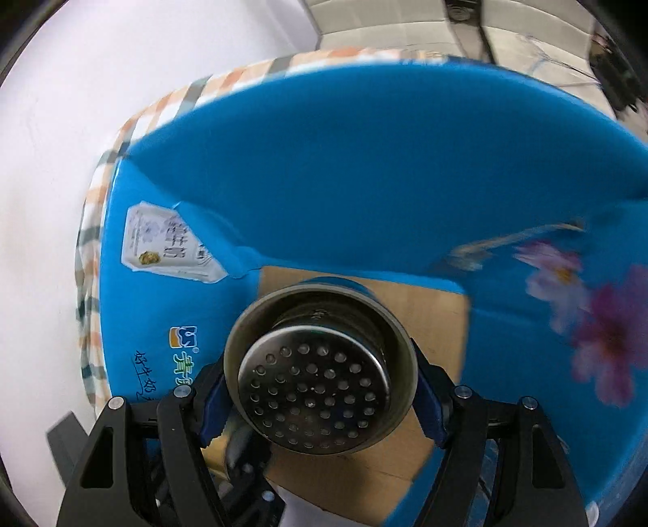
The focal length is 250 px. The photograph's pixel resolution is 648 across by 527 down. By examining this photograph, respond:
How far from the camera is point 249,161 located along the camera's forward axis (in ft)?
0.287

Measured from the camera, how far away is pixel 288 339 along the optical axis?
7.0 cm

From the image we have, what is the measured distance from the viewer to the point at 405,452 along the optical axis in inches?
5.43

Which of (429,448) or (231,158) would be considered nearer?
(231,158)

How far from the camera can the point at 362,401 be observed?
69mm

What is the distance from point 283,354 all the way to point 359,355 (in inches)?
0.88

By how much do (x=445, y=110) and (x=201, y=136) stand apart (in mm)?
85

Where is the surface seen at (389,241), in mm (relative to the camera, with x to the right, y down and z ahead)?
(31, -15, 111)

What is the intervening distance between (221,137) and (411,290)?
0.123 m

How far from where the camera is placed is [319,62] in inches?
6.50

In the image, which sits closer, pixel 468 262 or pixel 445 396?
pixel 445 396

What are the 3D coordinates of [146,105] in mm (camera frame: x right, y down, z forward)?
(-360, -348, 322)

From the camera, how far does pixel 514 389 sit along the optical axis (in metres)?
0.082

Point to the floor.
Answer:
[53, 202]

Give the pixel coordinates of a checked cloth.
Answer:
(96, 226)

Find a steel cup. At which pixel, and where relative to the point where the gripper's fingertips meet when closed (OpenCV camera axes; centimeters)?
(319, 365), offset (-0.2, -1.0, -5.9)

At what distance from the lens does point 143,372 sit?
0.129 meters

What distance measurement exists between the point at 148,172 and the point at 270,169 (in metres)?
0.083

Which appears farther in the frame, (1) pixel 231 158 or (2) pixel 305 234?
(2) pixel 305 234

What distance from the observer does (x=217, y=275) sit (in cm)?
16.3
